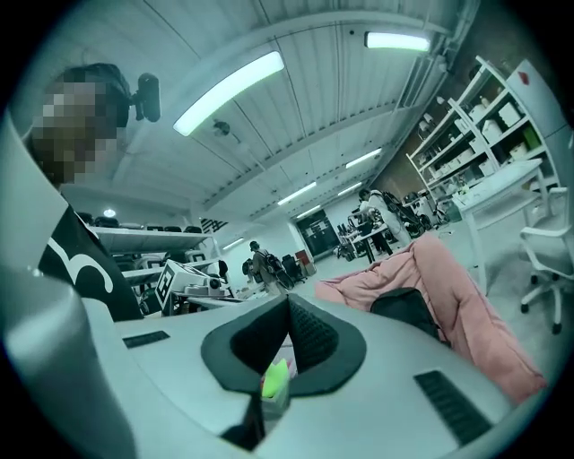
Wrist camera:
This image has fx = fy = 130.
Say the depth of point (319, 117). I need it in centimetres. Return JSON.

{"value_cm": 204.8}

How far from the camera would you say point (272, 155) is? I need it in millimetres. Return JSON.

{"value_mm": 2584}

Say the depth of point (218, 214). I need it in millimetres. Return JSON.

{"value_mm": 3419}

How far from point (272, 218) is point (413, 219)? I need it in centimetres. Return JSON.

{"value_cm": 425.2}

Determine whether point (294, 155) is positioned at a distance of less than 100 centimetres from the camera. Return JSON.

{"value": false}

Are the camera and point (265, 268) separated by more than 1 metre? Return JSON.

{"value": true}

